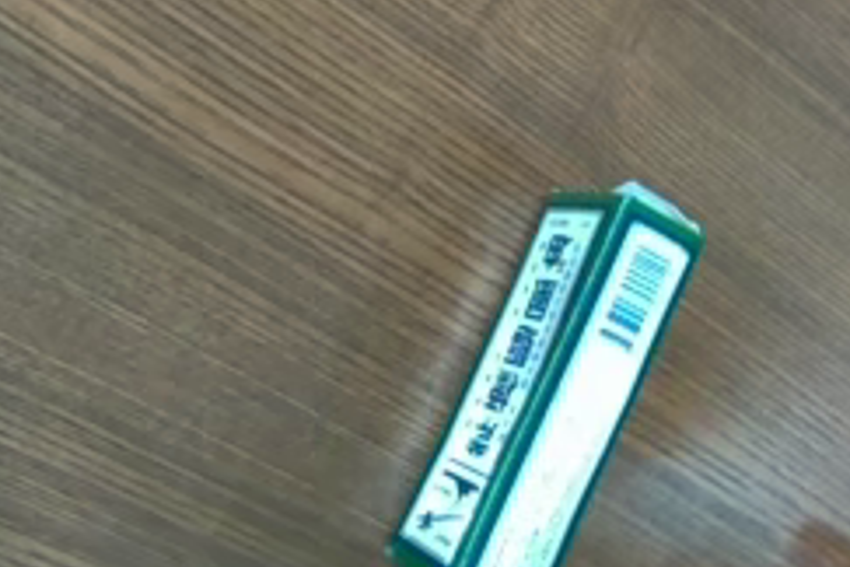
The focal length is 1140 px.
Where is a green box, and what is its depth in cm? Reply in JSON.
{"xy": [491, 523], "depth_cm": 23.6}
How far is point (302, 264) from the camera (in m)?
0.25
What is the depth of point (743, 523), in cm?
30.3
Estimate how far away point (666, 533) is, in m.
0.29
